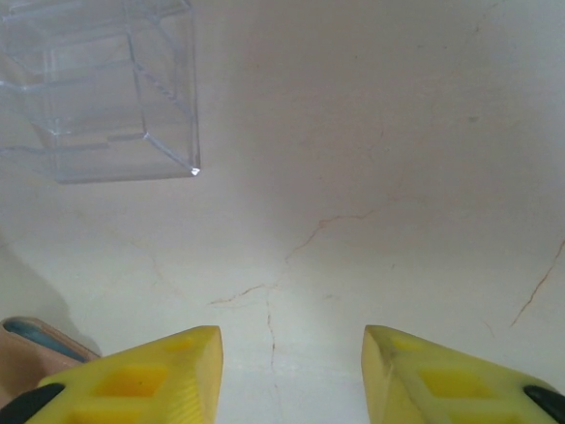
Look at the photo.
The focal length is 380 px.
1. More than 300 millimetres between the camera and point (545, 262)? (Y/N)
N.
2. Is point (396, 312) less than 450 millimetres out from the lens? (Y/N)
Y.
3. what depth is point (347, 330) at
201 millimetres.
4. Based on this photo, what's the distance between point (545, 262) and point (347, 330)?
99 millimetres.
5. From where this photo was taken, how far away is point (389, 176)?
189 millimetres.
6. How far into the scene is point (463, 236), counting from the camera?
180 millimetres.
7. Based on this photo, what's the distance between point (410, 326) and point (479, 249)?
51 millimetres.
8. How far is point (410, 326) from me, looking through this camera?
191 millimetres.
